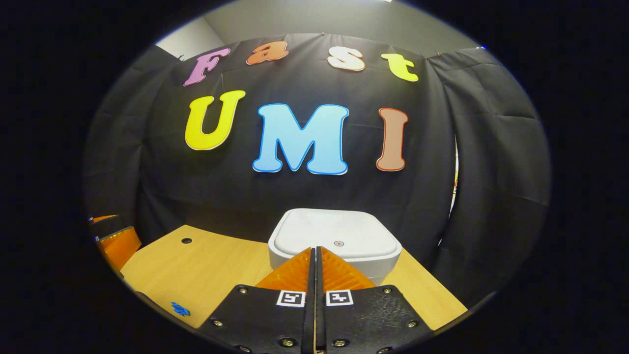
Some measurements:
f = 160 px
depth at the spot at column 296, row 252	17.5 cm.
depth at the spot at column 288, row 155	53.9 cm.
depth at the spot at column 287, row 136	52.8 cm.
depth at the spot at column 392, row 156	58.0 cm.
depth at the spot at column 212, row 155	52.9 cm.
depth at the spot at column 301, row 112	52.4 cm.
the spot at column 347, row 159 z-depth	56.1 cm.
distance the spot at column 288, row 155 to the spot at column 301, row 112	19.2 cm.
